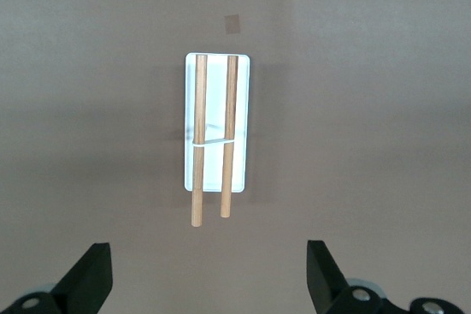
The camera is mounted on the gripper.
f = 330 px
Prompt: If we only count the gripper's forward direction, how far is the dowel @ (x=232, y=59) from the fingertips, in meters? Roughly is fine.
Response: 0.29

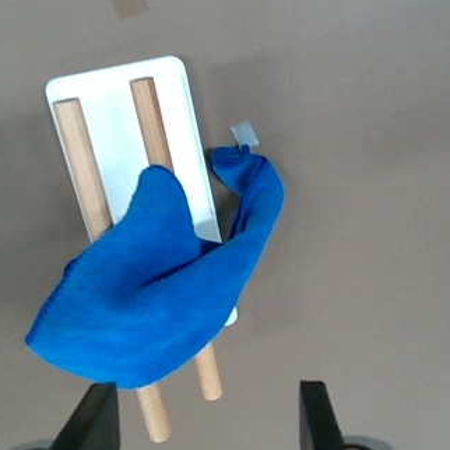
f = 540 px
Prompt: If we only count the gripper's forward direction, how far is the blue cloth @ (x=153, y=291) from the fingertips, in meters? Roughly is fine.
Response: 0.16

